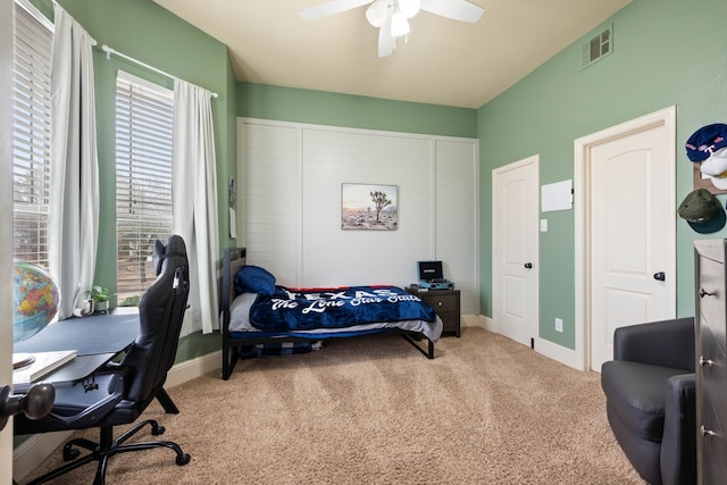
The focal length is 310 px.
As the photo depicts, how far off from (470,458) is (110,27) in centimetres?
357

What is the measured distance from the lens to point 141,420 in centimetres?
200

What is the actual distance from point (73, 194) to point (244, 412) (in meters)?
1.74

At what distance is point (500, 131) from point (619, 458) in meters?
3.33

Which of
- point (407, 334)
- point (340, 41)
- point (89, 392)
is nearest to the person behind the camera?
point (89, 392)

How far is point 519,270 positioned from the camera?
3.50 m

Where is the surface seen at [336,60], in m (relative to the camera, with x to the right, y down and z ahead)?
(-0.27, -1.83, 3.08)

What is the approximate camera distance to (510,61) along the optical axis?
3094mm

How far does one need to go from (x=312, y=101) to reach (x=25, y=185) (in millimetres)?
2761

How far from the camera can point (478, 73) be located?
3.30m

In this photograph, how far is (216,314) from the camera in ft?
8.96

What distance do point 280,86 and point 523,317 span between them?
3.87 metres

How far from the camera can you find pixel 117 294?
2172 mm

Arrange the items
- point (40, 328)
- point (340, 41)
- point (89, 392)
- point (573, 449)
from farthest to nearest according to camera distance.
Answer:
point (340, 41)
point (573, 449)
point (89, 392)
point (40, 328)

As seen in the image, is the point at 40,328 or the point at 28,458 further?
the point at 28,458

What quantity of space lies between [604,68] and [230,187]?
3478 mm

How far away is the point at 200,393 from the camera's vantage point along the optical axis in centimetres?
236

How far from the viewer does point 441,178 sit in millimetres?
4094

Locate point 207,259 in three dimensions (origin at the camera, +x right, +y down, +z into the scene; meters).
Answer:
(-1.33, 0.14, 2.60)

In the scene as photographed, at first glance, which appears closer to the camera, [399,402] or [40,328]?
[40,328]

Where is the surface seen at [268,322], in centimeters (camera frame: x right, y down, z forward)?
(-81, 68, 262)

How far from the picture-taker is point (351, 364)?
2.93 m
